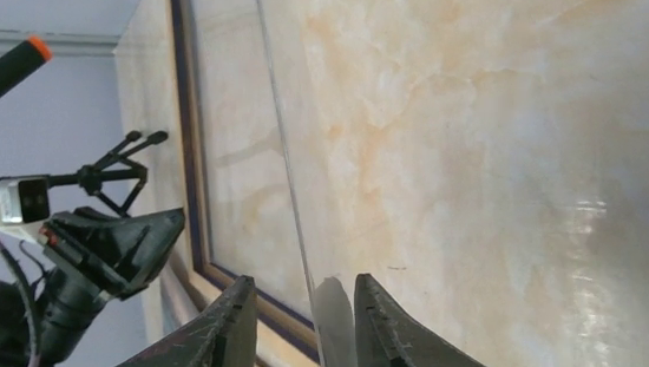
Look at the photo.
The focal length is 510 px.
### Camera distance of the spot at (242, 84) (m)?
0.363

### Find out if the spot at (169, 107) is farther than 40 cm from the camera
yes

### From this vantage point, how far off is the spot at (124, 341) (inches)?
35.0

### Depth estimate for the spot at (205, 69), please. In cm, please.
43.1

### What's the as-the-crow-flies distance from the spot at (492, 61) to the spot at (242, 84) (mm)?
226

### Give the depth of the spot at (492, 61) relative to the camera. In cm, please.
16.9

